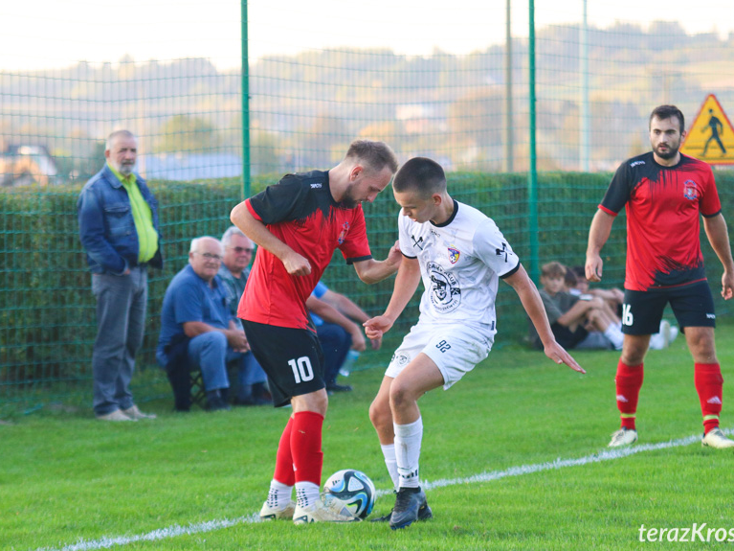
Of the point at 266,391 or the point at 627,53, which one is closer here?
the point at 266,391

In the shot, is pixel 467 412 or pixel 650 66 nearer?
pixel 467 412

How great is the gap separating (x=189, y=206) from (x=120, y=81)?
2.05 metres

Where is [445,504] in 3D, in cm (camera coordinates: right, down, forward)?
(42, 124, 1050)

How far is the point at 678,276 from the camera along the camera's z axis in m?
13.6

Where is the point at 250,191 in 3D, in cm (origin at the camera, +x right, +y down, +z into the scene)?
(-122, -88, 2028)

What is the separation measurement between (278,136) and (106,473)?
7.64m

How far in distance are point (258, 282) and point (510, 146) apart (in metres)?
15.2

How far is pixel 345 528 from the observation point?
31.3 feet

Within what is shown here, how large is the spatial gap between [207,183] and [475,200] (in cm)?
596

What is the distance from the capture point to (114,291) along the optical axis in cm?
1704

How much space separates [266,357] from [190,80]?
8995mm

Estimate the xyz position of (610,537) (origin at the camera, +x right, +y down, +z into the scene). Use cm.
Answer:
(110, 118, 879)

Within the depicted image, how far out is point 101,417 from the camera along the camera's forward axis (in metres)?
17.2

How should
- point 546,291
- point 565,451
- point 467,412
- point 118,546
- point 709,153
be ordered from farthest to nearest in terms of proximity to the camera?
point 709,153 → point 546,291 → point 467,412 → point 565,451 → point 118,546

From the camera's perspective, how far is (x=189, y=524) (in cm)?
1012

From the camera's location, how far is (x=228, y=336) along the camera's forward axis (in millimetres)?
18075

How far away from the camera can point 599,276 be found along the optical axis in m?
13.8

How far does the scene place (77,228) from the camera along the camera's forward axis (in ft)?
61.3

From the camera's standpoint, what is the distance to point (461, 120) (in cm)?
2432

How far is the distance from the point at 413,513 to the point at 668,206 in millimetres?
4723

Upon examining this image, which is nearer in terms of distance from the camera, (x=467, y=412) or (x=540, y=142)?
(x=467, y=412)

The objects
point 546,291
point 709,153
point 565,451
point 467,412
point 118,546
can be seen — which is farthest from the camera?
point 709,153
